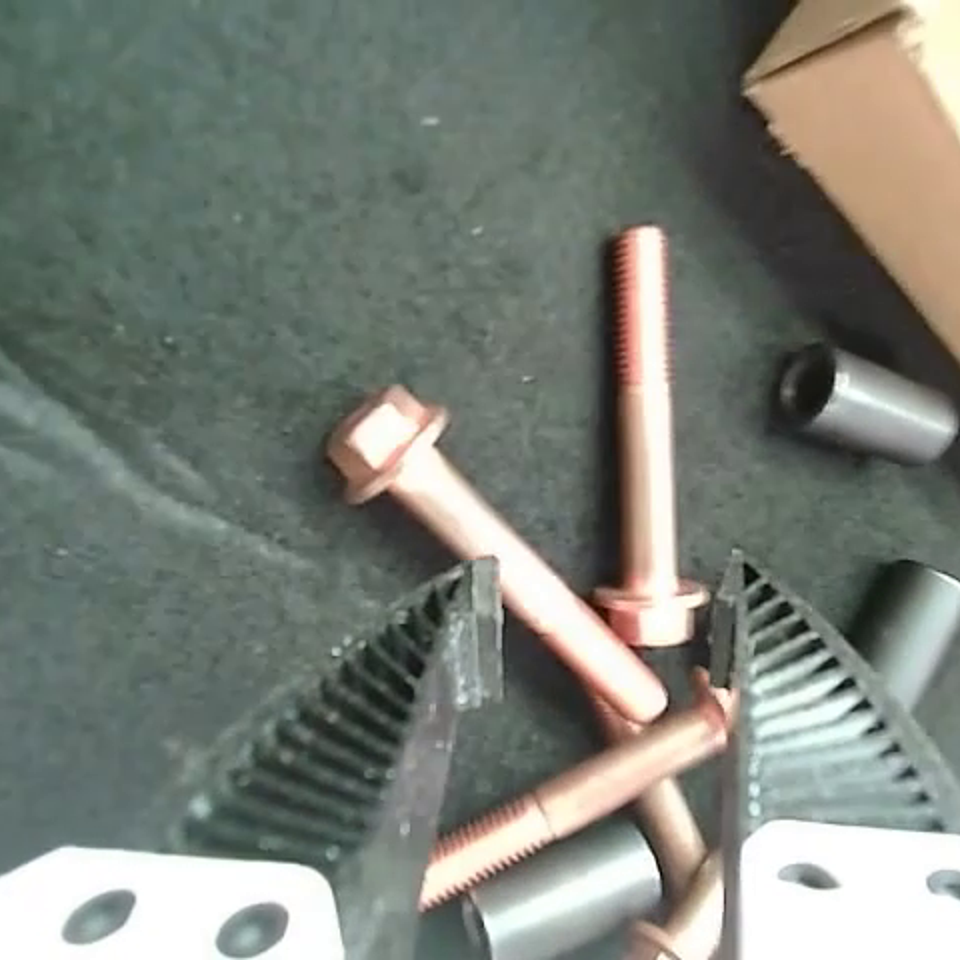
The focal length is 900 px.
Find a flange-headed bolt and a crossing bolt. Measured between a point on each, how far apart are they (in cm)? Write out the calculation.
Flange-headed bolt: pixel (641, 423), depth ≈ 17.6 cm
Crossing bolt: pixel (491, 529), depth ≈ 16.0 cm
Offset across the image ≈ 3.4 cm
Depth offset = 17.6 - 16.0 = 1.6 cm
Distance = √(offset across the image² + depth offset²) = √(3.4² + 1.6²) = 3.8 cm
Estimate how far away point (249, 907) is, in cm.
7.3
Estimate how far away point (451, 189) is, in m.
0.171
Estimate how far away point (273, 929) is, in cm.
7.5
